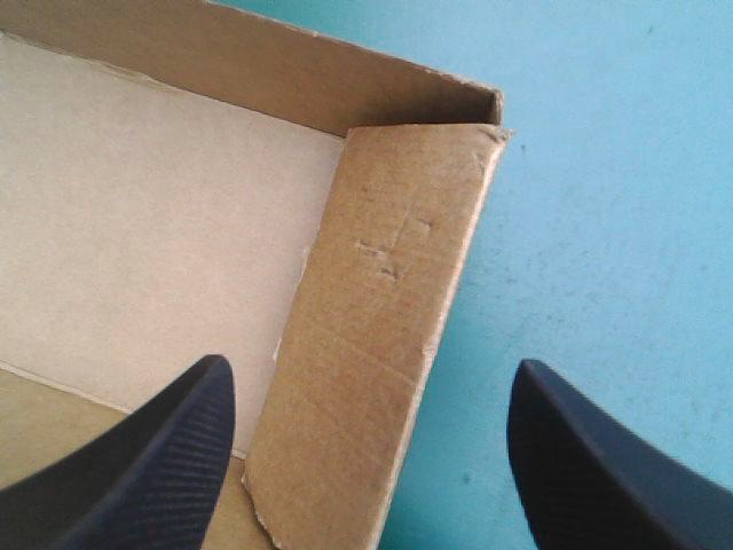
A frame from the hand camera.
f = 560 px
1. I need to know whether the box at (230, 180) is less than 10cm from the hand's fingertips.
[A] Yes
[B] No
B
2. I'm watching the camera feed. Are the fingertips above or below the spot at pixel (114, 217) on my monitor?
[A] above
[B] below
B
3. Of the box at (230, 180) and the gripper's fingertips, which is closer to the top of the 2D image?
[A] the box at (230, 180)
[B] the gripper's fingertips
A
